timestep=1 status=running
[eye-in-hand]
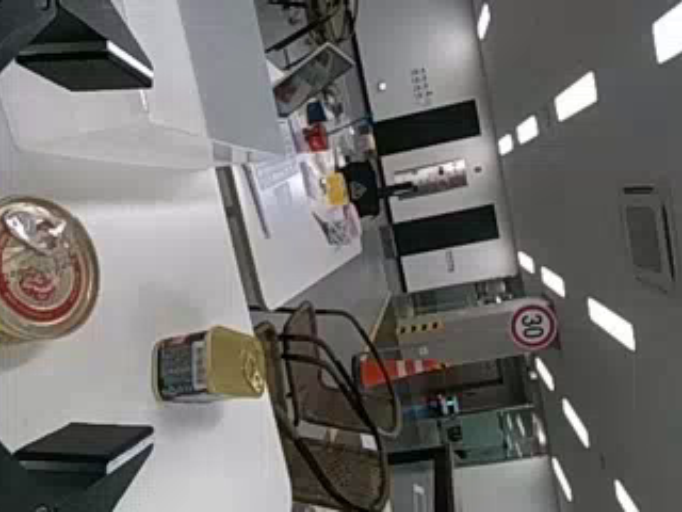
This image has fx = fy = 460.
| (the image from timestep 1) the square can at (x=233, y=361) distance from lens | 0.40 meters |
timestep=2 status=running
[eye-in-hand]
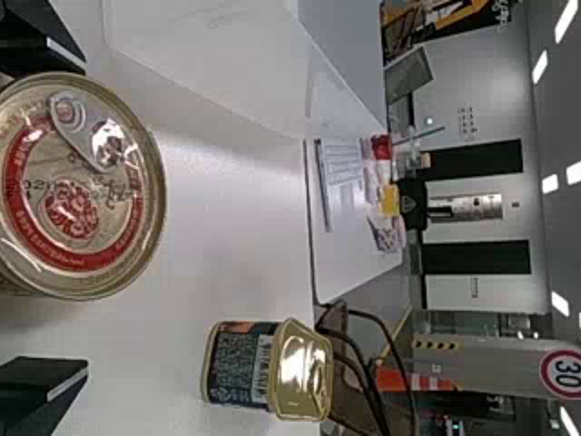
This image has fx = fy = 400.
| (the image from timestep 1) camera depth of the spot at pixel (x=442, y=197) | 7.51 meters |
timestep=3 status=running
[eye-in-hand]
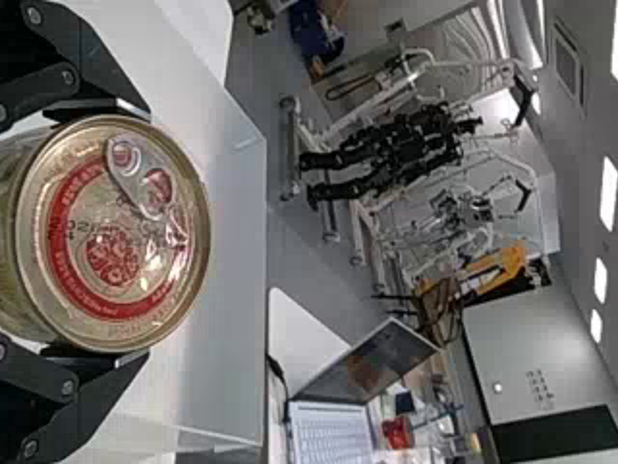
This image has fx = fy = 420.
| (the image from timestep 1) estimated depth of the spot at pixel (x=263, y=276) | 0.89 meters |
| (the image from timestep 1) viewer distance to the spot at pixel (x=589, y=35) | 3.73 meters |
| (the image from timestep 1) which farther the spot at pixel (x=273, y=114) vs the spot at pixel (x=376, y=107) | the spot at pixel (x=376, y=107) |
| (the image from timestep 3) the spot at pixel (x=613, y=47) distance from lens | 3.46 meters |
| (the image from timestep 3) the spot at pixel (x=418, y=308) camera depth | 3.86 meters |
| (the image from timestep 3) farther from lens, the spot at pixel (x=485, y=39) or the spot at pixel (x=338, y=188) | the spot at pixel (x=485, y=39) |
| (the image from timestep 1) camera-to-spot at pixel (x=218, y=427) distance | 0.44 meters |
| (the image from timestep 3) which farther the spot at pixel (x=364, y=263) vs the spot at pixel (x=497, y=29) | the spot at pixel (x=497, y=29) |
